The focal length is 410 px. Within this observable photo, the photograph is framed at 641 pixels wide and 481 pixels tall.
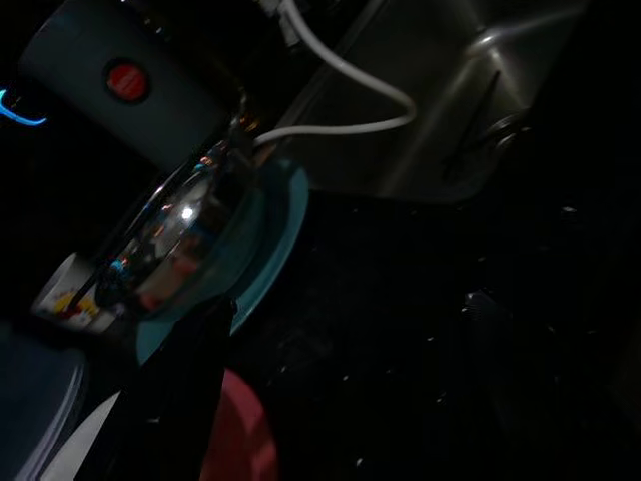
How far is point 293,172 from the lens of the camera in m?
0.354

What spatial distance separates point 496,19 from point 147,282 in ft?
2.113

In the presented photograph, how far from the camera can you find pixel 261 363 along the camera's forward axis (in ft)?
0.876

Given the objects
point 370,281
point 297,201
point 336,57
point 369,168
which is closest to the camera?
point 370,281

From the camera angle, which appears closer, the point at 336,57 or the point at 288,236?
the point at 288,236

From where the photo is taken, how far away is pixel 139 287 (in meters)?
0.290

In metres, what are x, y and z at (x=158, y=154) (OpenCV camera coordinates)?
(-0.200, -0.103, 0.487)

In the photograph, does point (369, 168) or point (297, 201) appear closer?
point (297, 201)

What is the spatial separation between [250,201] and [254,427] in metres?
0.171

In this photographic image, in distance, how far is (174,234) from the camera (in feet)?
1.233

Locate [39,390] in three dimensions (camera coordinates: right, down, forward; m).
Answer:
(-0.327, 0.171, 0.461)

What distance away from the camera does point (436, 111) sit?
628mm

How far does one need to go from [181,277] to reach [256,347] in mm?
75

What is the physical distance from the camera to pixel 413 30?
59.9 centimetres

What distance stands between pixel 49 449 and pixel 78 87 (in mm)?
372

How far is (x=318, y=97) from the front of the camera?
565 mm

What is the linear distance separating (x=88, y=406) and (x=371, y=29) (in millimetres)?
587

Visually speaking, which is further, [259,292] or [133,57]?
[133,57]

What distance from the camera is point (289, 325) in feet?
0.888

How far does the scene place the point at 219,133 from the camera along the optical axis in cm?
35.8

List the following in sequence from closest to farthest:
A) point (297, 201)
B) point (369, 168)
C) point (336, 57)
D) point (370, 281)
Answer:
point (370, 281), point (297, 201), point (336, 57), point (369, 168)

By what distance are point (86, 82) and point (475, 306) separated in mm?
476

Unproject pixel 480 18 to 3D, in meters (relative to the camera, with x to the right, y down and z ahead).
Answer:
(0.247, -0.354, 0.642)
